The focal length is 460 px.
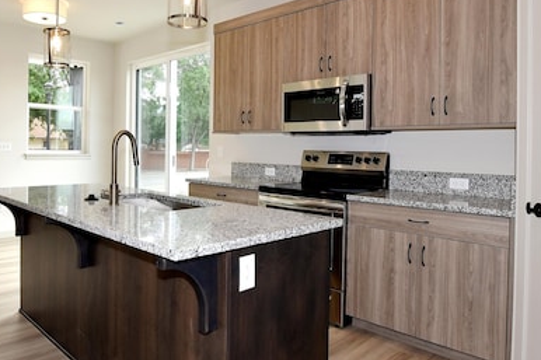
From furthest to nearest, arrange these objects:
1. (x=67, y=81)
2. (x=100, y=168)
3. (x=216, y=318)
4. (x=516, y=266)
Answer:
(x=100, y=168), (x=67, y=81), (x=516, y=266), (x=216, y=318)

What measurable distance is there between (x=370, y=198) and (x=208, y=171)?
98.0 inches

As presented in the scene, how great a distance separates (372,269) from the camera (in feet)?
9.99

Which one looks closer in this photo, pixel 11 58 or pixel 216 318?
pixel 216 318

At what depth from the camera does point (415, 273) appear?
2867mm

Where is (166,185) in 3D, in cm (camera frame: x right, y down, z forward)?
(-137, 7, 582)

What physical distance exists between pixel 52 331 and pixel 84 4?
336cm

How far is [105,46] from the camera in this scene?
20.5 feet

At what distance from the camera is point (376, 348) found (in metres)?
2.96

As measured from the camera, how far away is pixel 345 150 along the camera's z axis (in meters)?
3.79

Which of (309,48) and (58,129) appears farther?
(58,129)

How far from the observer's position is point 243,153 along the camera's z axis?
4610 millimetres

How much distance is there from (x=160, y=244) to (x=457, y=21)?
2319 millimetres

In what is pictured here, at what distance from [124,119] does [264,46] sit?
3146mm

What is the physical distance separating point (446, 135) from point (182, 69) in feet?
11.0

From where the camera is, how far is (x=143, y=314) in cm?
197

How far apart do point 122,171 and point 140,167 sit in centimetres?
39

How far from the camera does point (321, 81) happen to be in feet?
11.1

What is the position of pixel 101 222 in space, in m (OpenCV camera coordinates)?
(-0.65, 0.16, 1.69)

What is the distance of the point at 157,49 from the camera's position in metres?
5.59

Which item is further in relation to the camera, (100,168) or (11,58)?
(100,168)

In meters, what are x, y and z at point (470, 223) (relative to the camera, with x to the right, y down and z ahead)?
(1.05, 0.22, 2.66)

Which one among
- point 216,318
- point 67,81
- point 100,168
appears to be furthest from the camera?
point 100,168
